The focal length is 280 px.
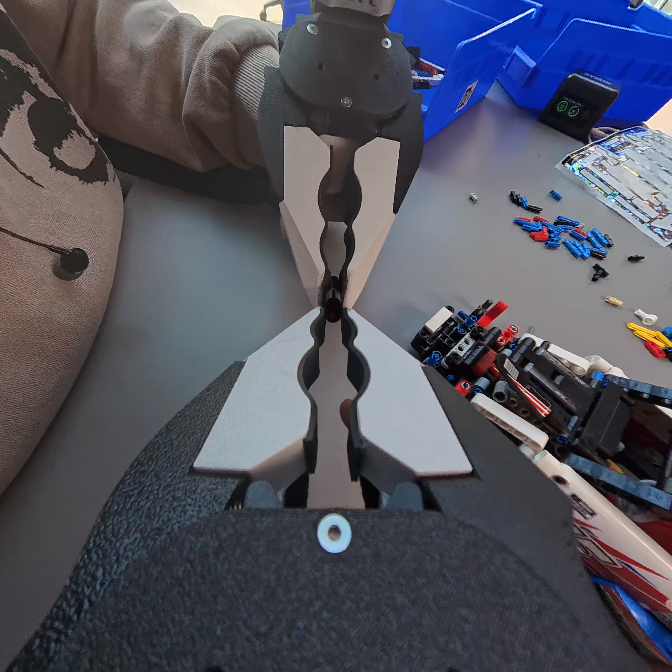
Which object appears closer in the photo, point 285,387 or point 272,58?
point 285,387

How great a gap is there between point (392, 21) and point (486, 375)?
606 mm

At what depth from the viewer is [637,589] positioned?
12.9 centimetres

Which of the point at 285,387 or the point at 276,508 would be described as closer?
the point at 276,508

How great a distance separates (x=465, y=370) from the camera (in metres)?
0.184

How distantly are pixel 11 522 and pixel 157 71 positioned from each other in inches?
12.18

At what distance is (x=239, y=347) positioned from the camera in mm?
196

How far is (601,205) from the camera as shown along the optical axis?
350mm

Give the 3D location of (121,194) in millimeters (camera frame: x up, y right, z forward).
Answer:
(121, -183, 240)

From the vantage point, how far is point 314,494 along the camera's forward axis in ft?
0.522

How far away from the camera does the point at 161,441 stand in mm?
69

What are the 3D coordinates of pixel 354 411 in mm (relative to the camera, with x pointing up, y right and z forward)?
(-21, 5, 79)

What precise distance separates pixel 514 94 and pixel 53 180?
627 millimetres

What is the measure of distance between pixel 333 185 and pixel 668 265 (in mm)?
382

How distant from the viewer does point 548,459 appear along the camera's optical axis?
13.8cm

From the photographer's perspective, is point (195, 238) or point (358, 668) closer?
point (358, 668)

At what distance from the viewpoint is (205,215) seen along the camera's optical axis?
0.829 ft
